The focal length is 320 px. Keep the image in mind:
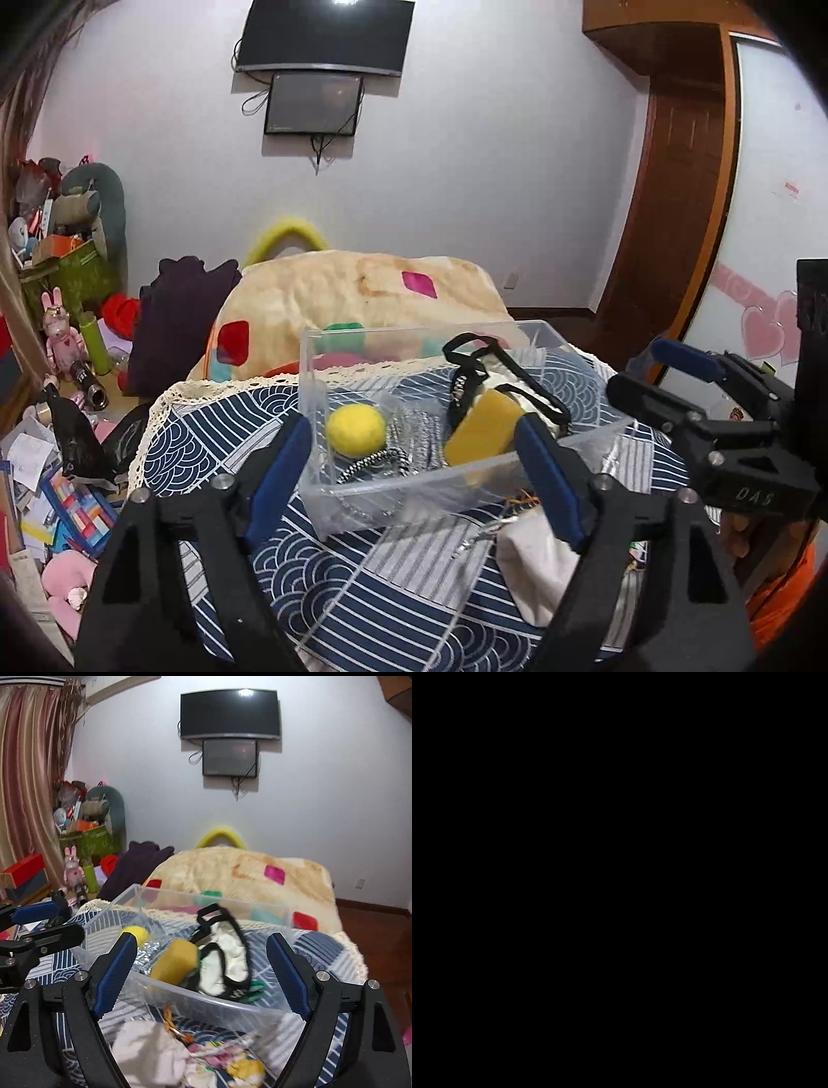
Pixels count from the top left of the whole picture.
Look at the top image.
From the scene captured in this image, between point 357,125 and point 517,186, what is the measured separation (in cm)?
90.8

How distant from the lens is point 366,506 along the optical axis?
0.166 m

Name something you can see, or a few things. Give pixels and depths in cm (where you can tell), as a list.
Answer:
- yellow ball [356,430]: 22.9 cm
- yellow sponge [481,431]: 21.2 cm
- clear plastic bin [465,480]
- blue wave-patterned cloth [331,594]: 15.1 cm

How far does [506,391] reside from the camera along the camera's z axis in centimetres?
26.3

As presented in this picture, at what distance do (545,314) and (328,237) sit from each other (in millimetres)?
1557

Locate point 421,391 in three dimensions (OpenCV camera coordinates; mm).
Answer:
(6, 60, 331)

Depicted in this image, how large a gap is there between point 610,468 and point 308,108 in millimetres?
1457

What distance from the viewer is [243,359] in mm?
533

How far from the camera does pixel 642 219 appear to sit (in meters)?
1.659

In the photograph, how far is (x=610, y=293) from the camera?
2028 mm

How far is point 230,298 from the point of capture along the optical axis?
0.600 metres

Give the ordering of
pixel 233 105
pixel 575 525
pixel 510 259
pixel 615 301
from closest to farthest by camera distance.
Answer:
pixel 575 525, pixel 233 105, pixel 510 259, pixel 615 301

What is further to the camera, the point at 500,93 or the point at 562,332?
the point at 562,332

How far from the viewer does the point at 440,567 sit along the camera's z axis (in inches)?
6.89

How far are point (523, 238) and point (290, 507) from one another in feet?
6.107

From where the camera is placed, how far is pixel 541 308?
6.907ft

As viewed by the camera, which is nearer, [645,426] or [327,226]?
[645,426]

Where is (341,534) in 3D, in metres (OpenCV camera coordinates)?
(-0.053, 0.143, 0.190)
